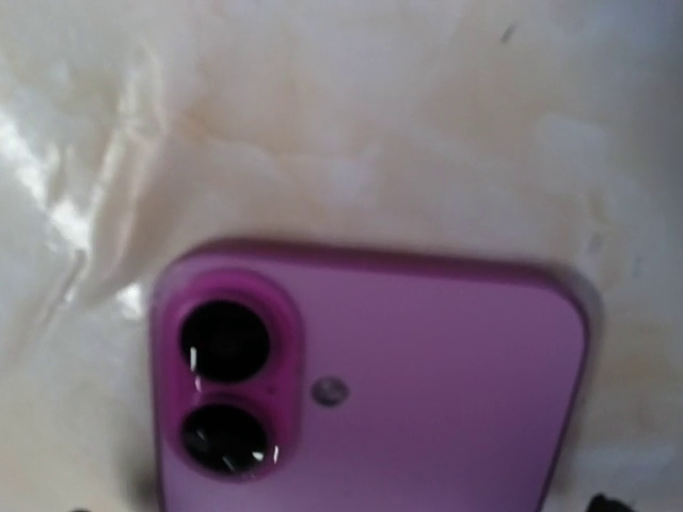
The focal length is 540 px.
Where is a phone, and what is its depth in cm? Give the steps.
Location: (331, 379)
Edge pixels: (153, 377), (580, 377)
Apparent span = 580 - 153 = 427 px
Real span ≈ 7.1 cm
Distance from the camera = focal length · real span / apparent span = 540 · 7.1 / 427 = 9.0 cm
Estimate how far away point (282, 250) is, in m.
0.084
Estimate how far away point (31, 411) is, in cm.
9.7
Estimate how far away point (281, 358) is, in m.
0.083
